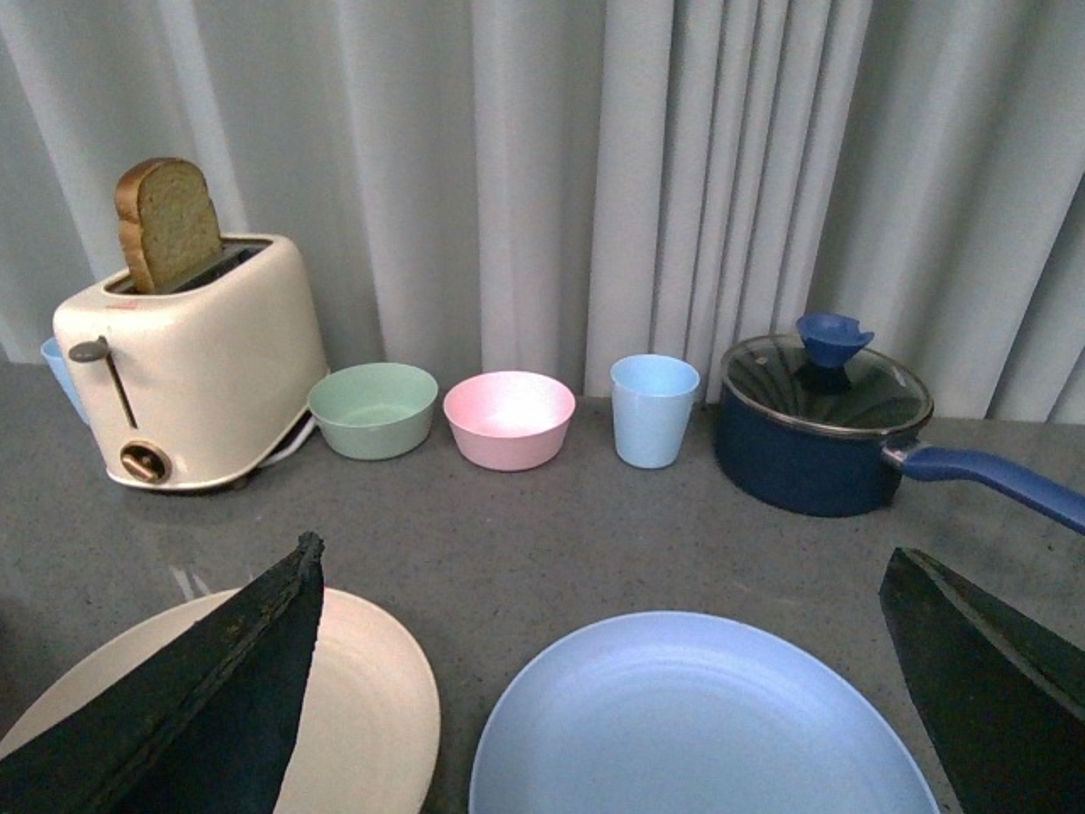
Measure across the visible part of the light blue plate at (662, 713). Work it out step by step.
Actual size ≈ 21.0 cm
Opposite edges: (492, 713), (877, 713)
Size in the image = 877 - 492 = 385 px
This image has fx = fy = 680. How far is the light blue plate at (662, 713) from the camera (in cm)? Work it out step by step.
Depth = focal length · actual size / size in the image = 680 · 21.0 / 385 = 37.1 cm
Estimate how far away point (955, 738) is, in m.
0.09
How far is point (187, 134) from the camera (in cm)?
64.0
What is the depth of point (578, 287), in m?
0.69
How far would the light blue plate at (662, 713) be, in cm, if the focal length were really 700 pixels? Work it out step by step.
Depth = focal length · actual size / size in the image = 700 · 21.0 / 385 = 38.2 cm
